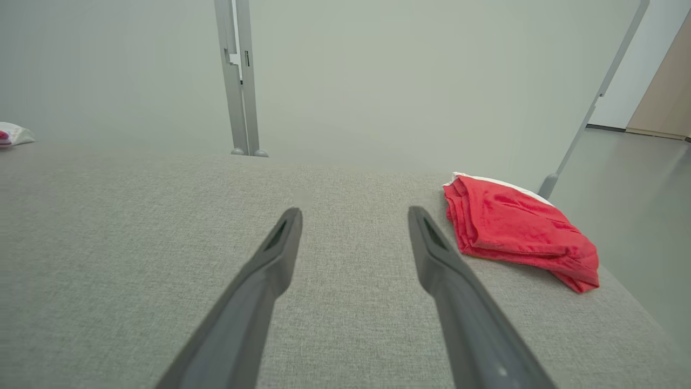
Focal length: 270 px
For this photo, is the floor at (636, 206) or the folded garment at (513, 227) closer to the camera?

folded garment

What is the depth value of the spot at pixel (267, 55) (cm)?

66.5

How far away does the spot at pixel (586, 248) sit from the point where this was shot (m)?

0.263

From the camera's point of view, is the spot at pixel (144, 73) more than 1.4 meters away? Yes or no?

No.

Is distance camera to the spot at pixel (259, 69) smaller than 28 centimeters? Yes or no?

No.

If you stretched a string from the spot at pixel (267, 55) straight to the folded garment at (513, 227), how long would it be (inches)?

25.9

